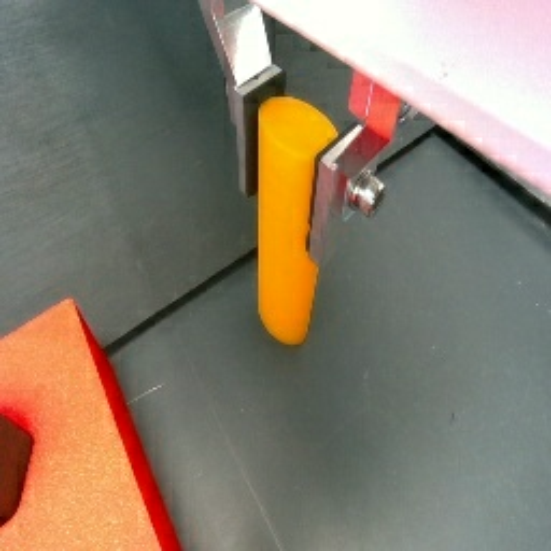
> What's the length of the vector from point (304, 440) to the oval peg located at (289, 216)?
8.7 centimeters
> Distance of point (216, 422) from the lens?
17.4 centimeters
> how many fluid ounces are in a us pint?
16 fluid ounces
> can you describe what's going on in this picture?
a gripper with two metal jaws is holding a smooth, rounded peg above a dark grey surface. part of a bright block with a dark opening in it shows at the lower left, and a pale panel cuts across the upper right corner.
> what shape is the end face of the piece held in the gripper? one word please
oval
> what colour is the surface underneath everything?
it's dark grey.
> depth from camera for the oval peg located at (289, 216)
13.9 centimeters
